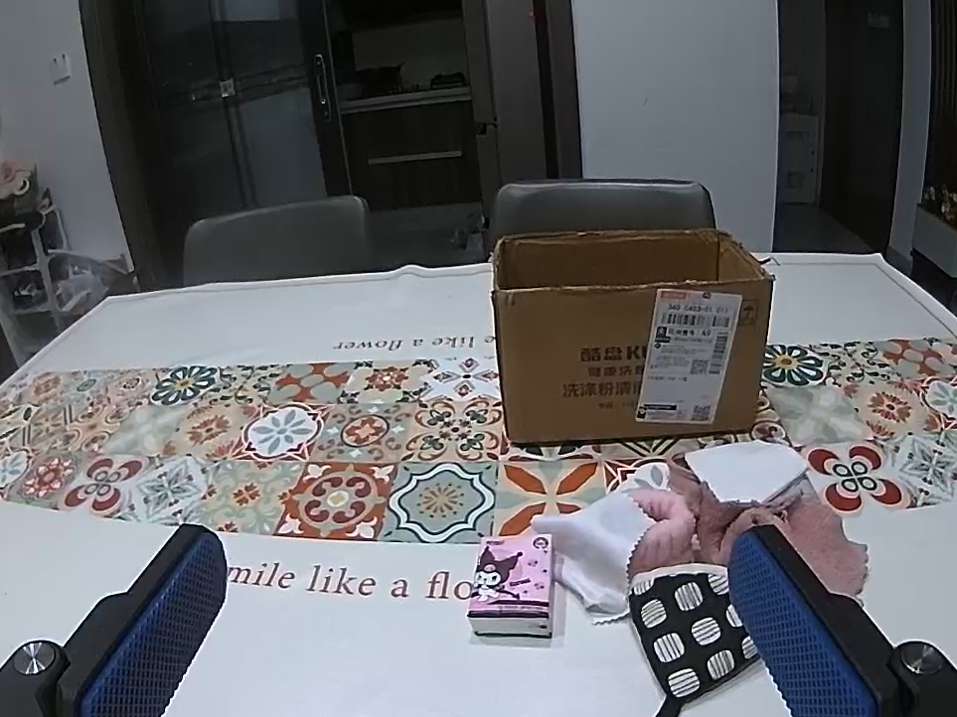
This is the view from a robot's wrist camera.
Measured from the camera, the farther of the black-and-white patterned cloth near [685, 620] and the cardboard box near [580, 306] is the cardboard box.
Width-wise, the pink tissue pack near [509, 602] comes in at five centimetres.
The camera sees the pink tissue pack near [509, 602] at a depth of thirty-seven centimetres.
